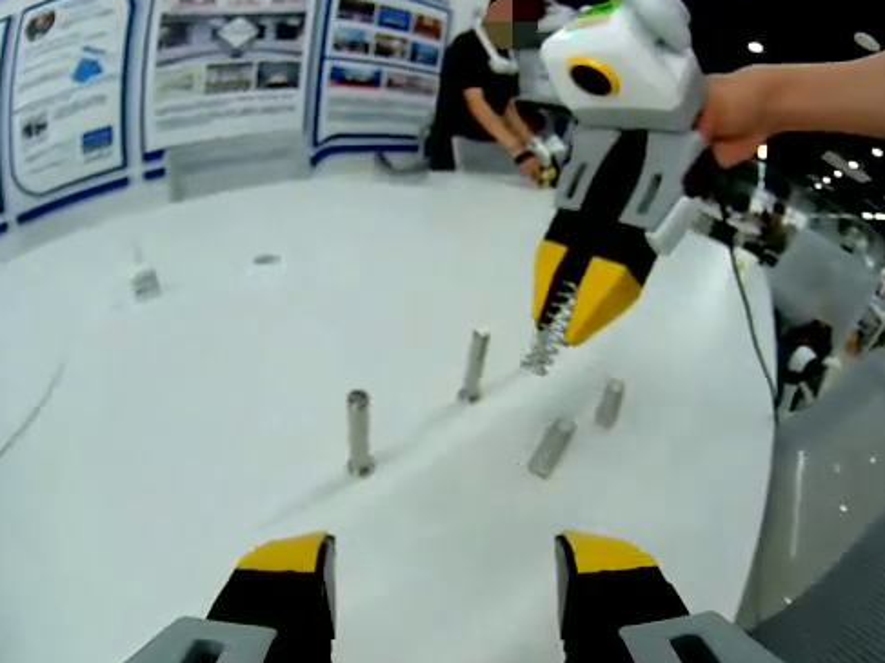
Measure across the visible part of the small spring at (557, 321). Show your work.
True size ~ 5.1 cm
Edges: (533, 371), (575, 286)
Apparent size = sqrt((575 - 533)**2 + (371 - 286)**2) = 95 px
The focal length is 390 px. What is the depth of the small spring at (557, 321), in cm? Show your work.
Depth = focal length * true size / apparent size = 390 * 5.1 / 95 = 20.9 cm
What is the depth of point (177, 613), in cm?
12.5
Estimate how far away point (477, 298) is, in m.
0.436
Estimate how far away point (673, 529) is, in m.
0.201
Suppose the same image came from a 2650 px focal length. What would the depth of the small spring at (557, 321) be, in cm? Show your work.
Depth = focal length * true size / apparent size = 2650 * 5.1 / 95 = 142.3 cm
